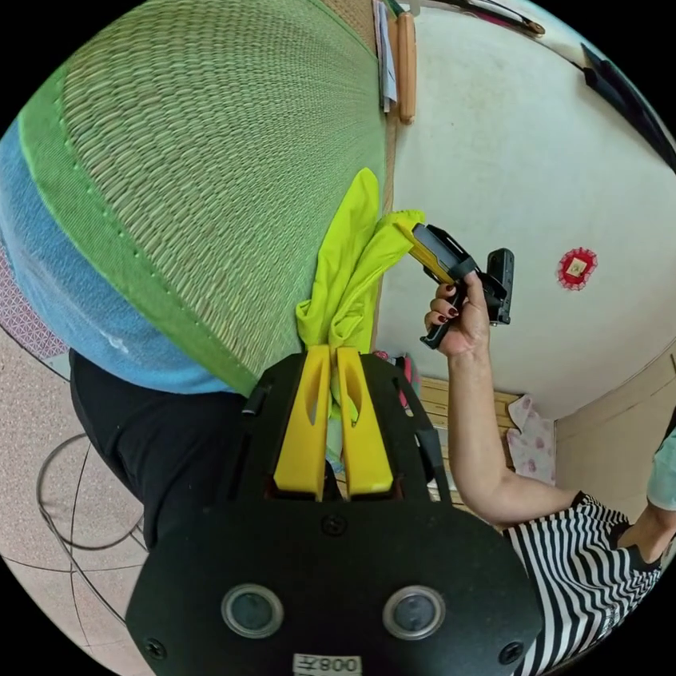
What's the camera depth reading for the spot at (x=159, y=382), in centimetres? Just the number.
15.6
Can you estimate how far the spot at (x=159, y=382) is from the spot at (x=209, y=483), in centimetres? Just the number.
9.7
i need the depth for the spot at (x=446, y=542)
Give it in centimetres. Just the number.
3.7
dist the spot at (x=325, y=187) to the spot at (x=165, y=249), in centimetres? Just the number.
26.5
Tell me if the spot at (x=174, y=334) is nearer to the camera than 5.6 centimeters. True or false?
false
Is the spot at (x=209, y=483) less than 40 centimeters from the camera? True or false?
true
I'd like the distance from the camera to the spot at (x=165, y=249). Give it in centimetres. Just the number.
8.1
